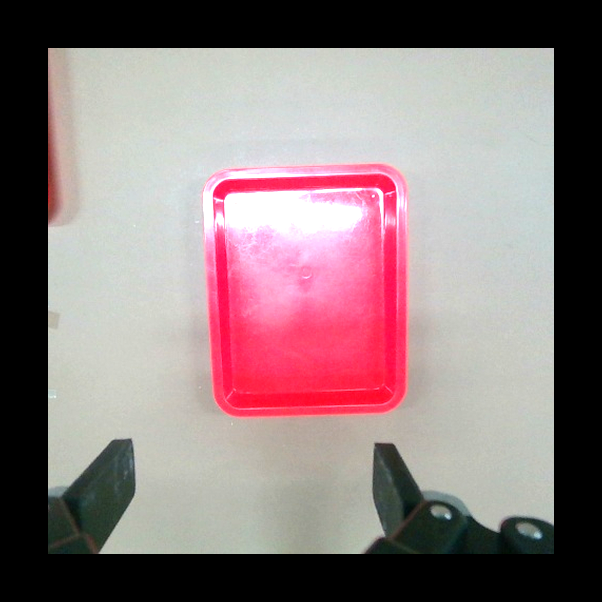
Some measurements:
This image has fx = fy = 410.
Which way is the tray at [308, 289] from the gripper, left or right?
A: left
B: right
B: right
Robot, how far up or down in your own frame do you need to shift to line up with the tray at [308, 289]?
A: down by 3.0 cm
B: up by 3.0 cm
B: up by 3.0 cm
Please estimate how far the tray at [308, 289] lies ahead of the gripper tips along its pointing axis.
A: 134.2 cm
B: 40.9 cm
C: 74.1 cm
B: 40.9 cm
